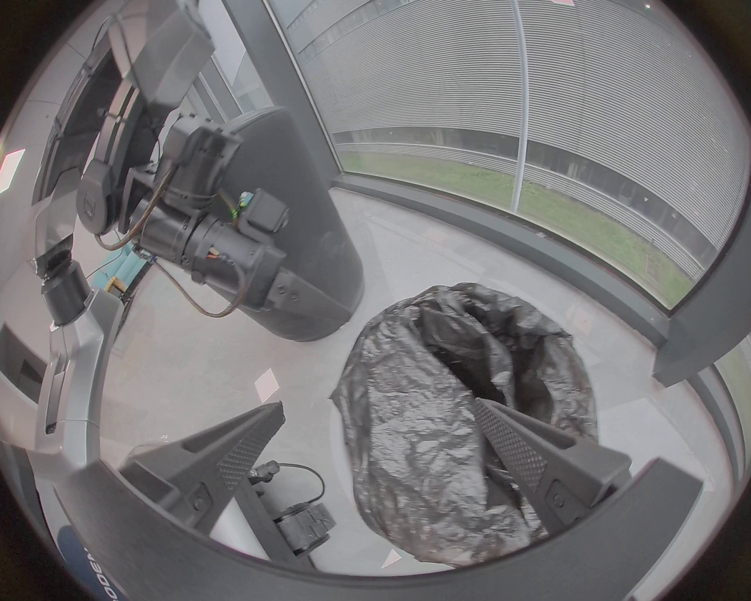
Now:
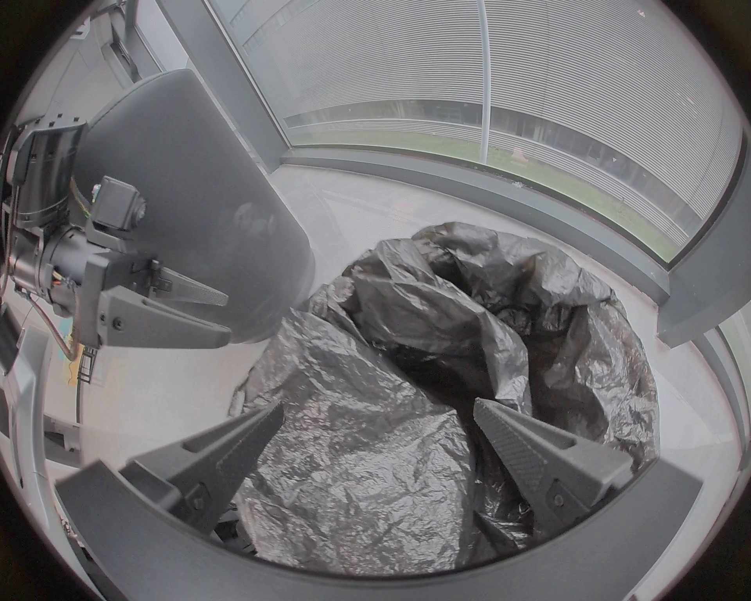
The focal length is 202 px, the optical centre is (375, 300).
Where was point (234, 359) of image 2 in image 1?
[283, 353]
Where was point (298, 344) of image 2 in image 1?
[391, 340]
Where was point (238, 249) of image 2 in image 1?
[318, 266]
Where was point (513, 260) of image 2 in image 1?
[503, 309]
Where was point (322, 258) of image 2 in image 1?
[369, 278]
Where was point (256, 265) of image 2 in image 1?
[326, 280]
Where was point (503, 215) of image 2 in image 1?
[524, 259]
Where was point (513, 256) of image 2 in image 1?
[504, 307]
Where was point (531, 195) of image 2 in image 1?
[549, 244]
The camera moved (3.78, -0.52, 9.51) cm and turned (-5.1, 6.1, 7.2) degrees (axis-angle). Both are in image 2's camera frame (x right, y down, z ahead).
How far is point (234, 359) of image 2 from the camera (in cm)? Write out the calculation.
Match in image 1: (283, 353)
Lens distortion: too large to triangulate
Depth ~ 39.2 cm
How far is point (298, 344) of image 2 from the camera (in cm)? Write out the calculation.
Match in image 1: (391, 340)
Lens distortion: small
Without the rotation = (391, 340) rotated by (5.1, -6.1, -7.2) degrees = (373, 321)
Parallax in x = 373 - 298 = 75 px
Pixels from centre = 373 - 375 = -2 px
Depth = (focal length * move right - pixels from centre * move ahead) / parallax = (202 * 3.78 - (-2) * 9.51) / 75 = (763.56 - (-19.02)) / 75 = 782.58 / 75 = 10.4 cm
